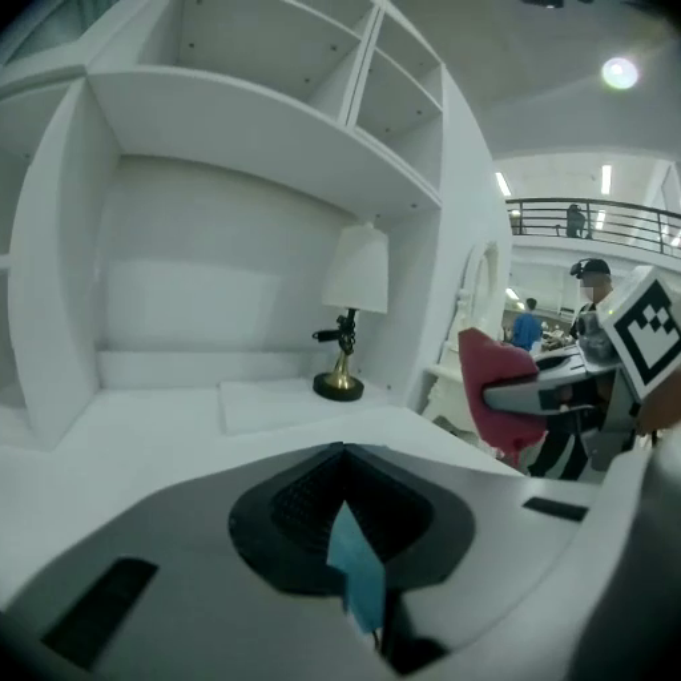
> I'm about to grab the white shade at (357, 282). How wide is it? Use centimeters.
11.9
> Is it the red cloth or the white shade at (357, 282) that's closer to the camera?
red cloth
